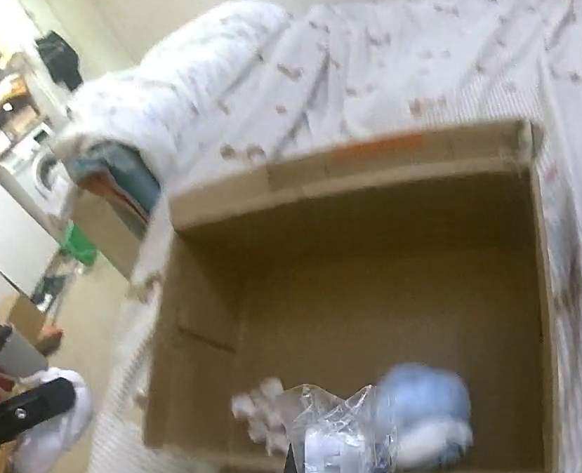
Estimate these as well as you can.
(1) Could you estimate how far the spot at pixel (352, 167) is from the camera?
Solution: 0.47 m.
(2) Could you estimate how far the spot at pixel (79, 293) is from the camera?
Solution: 2.05 m.
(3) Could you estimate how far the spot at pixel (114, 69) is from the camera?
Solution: 3.27 m.
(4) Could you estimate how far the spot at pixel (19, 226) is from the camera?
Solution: 2.45 m.
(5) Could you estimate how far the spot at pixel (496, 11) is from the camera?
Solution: 0.97 m.
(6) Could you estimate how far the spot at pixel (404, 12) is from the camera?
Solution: 1.05 m.
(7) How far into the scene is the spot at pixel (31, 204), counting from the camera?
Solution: 2.53 m.
